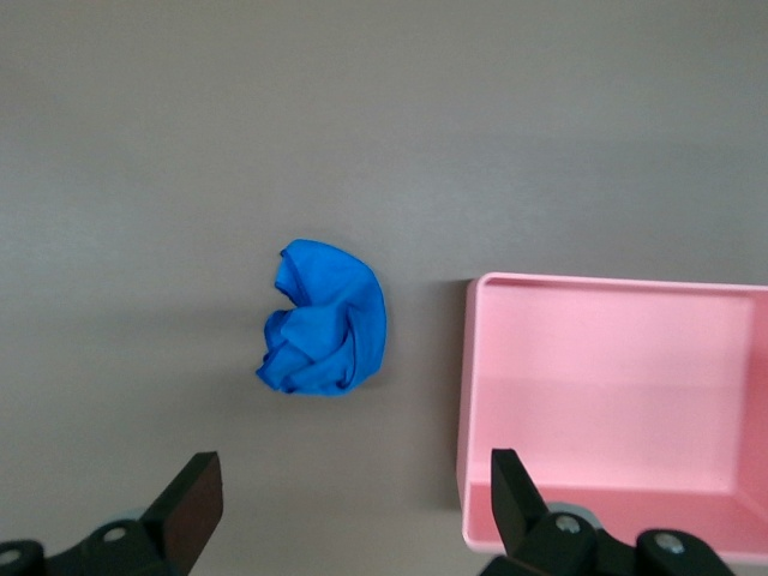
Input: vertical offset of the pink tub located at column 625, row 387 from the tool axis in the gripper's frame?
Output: down by 8.2 cm
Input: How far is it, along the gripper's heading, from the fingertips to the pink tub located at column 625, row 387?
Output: approximately 32.0 cm
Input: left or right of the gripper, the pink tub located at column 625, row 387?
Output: right
